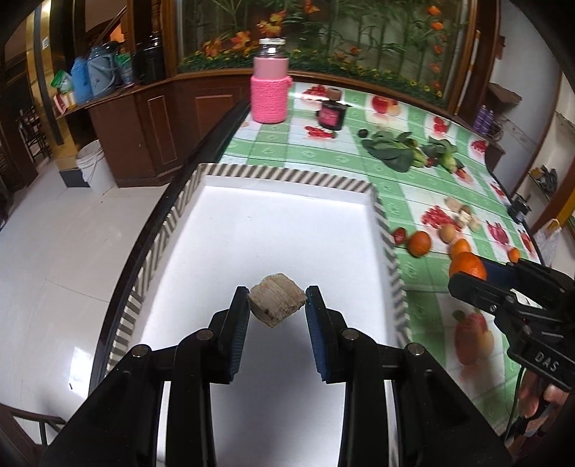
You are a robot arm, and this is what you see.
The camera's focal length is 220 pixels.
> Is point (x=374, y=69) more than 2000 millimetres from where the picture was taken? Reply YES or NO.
NO.
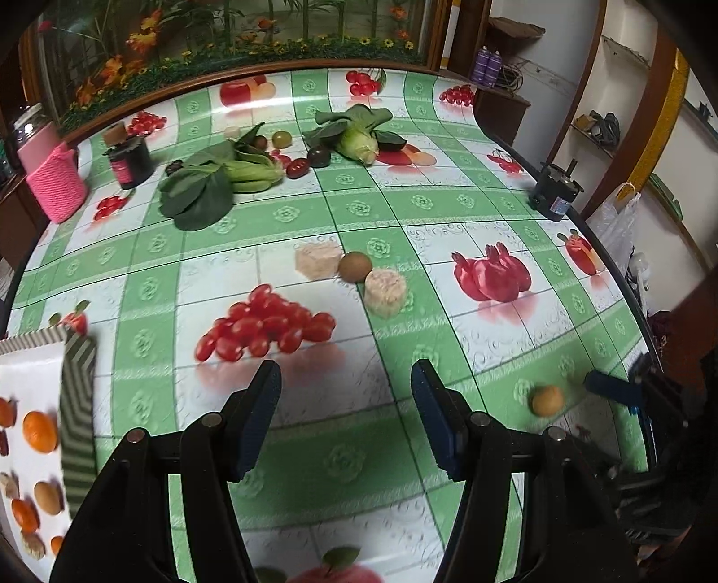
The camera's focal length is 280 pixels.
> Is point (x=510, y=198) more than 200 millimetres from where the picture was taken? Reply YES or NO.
YES.
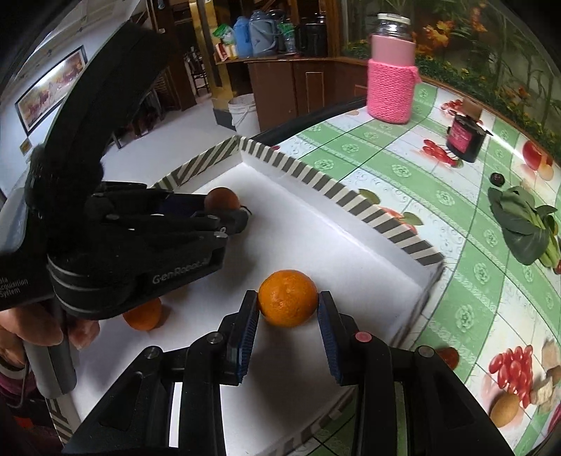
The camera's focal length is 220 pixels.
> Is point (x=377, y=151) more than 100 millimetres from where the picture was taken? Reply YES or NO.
YES.
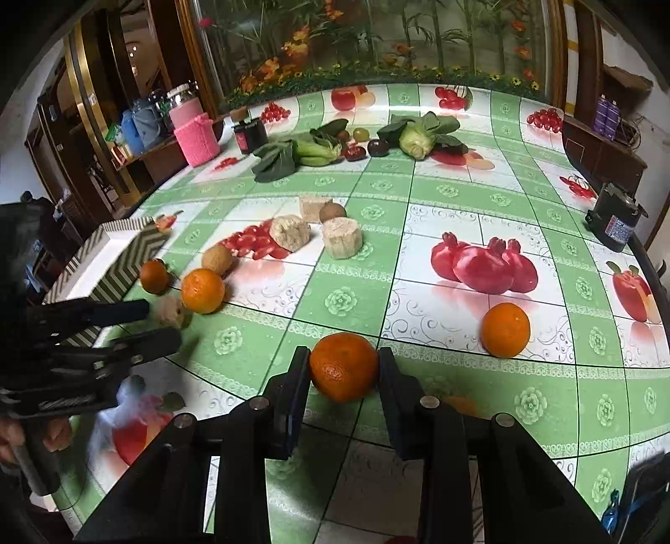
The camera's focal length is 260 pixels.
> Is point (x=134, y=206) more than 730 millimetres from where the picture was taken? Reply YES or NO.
NO.
